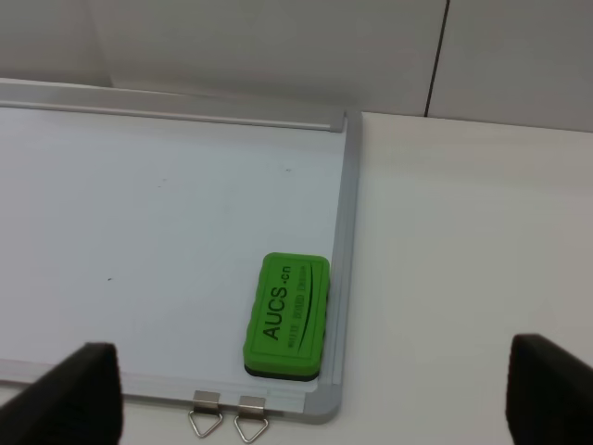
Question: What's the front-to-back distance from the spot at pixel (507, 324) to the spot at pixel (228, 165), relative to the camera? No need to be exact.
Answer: 121 mm.

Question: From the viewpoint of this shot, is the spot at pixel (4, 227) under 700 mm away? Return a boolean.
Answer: True

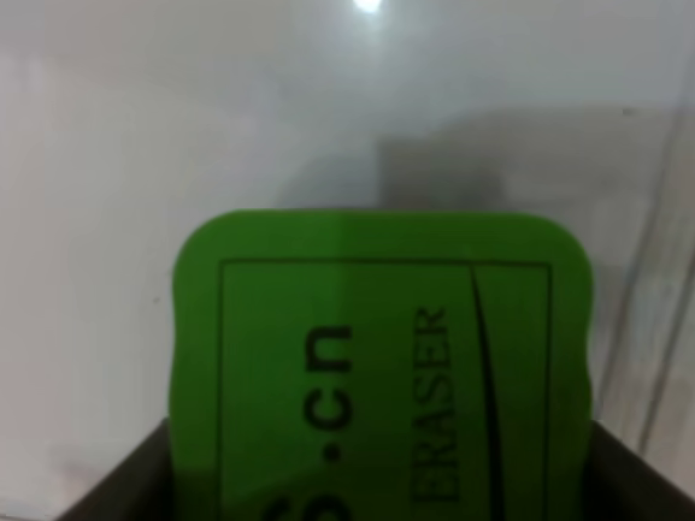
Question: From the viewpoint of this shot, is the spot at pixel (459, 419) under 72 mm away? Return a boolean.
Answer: False

